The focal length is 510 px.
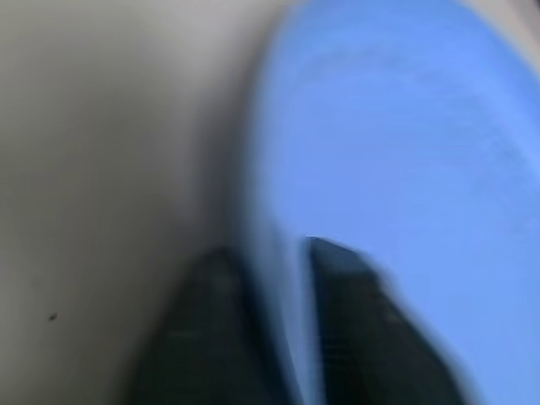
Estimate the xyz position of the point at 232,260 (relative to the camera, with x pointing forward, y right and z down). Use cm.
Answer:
(8.4, -0.6, 1.0)

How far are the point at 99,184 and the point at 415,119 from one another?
0.12m

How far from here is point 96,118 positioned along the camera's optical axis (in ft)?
0.35

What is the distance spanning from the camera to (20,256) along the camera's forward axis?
8.6cm

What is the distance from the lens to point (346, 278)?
7.8 centimetres

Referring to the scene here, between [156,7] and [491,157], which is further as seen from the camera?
[491,157]

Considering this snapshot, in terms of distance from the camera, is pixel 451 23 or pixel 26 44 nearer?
pixel 26 44

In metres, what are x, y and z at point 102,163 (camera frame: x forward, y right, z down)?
(0.103, -0.034, -0.008)

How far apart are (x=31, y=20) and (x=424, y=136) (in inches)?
5.17

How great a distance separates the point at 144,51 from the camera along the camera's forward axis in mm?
123

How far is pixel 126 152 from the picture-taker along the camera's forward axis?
0.353 feet

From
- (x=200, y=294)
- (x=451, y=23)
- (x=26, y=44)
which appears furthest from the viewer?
(x=451, y=23)

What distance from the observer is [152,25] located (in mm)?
128

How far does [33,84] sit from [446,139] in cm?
14.6

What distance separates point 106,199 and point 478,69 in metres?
0.17

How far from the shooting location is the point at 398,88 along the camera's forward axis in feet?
0.59

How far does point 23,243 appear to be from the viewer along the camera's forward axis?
0.285 ft

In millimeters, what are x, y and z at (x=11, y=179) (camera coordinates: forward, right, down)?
(90, -48, -4)

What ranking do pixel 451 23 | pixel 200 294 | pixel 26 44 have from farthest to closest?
pixel 451 23 > pixel 26 44 > pixel 200 294

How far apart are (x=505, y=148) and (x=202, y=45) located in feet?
0.46

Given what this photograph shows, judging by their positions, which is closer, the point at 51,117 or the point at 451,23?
the point at 51,117

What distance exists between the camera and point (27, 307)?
0.08 metres
